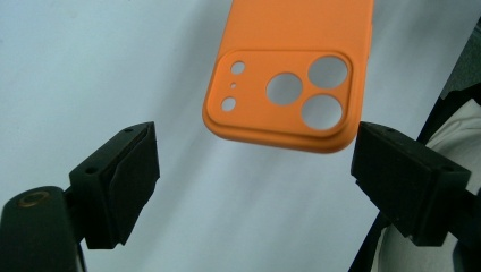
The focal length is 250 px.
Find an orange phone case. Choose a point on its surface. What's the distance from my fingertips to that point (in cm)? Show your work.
Where the fingertips would meet: at (262, 140), depth ≈ 11.2 cm
Orange phone case: at (286, 35), depth ≈ 12.3 cm
Ahead = object depth − fingertip depth = 12.3 − 11.2 = 1.1 cm
Right of the fingertips ≈ 1.3 cm
Down from the fingertips ≈ -5.3 cm
Distance = √(ahead² + right² + down²) = √(1.1² + 1.3² + (-5.3)²) = 5.6 cm
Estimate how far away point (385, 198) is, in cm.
8.3
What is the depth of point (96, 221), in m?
0.068
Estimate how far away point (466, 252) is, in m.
0.060
